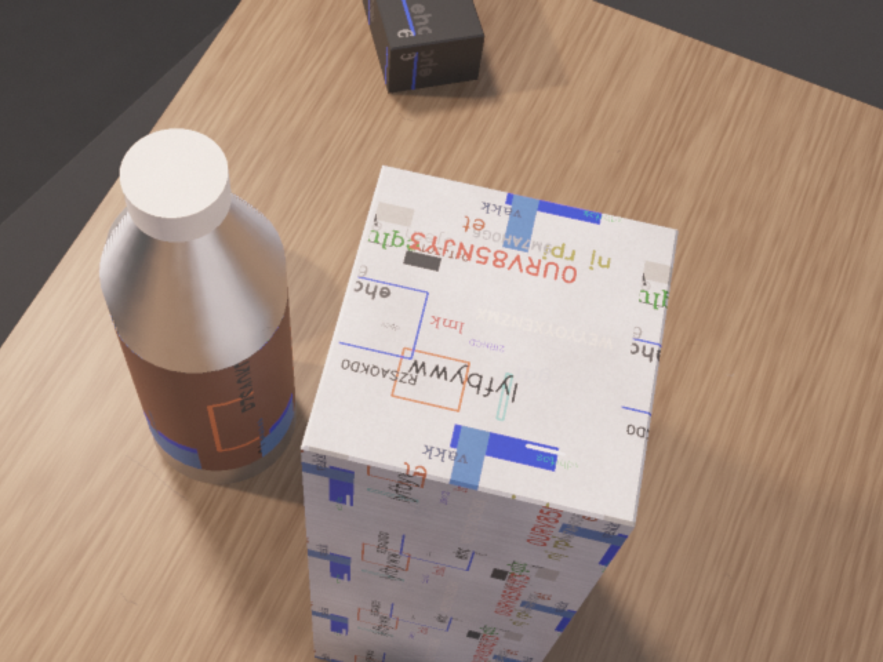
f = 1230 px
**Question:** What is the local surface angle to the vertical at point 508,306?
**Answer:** around 90 degrees

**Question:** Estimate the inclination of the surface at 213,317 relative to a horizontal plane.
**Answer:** around 65 degrees

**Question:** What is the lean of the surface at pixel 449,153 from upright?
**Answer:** around 90 degrees

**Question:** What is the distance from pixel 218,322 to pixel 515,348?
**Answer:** around 4.8 inches

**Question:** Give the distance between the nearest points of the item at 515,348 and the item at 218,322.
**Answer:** around 1.2 inches

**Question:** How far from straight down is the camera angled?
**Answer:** around 28 degrees

